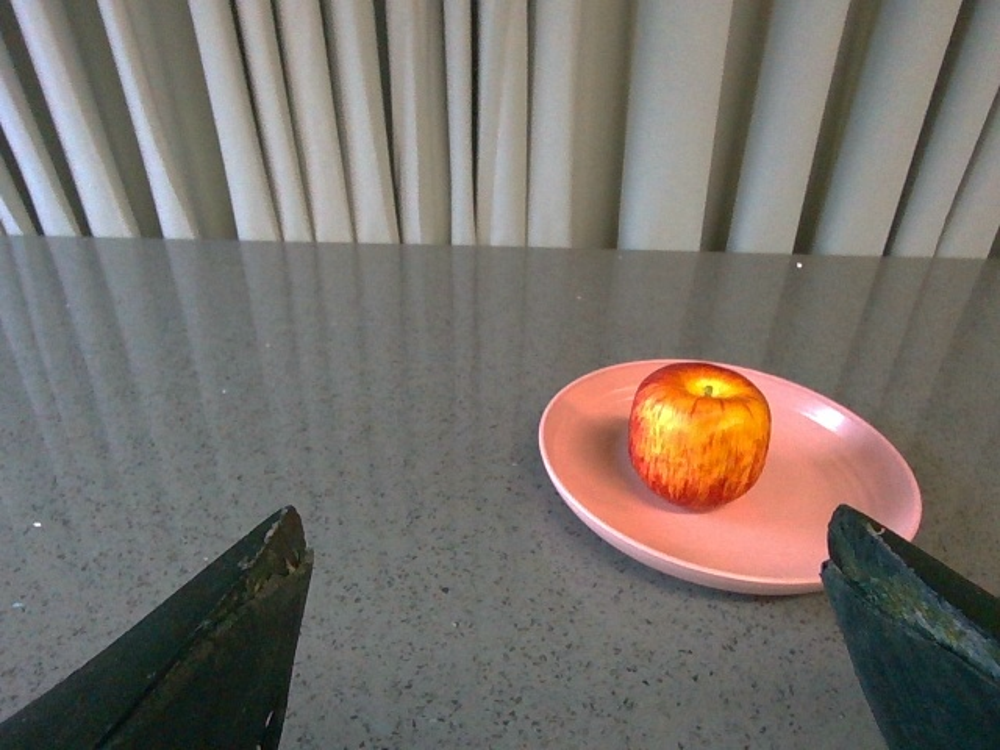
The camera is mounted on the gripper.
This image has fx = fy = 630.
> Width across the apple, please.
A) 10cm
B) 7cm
B) 7cm
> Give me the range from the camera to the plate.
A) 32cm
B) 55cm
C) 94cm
A) 32cm
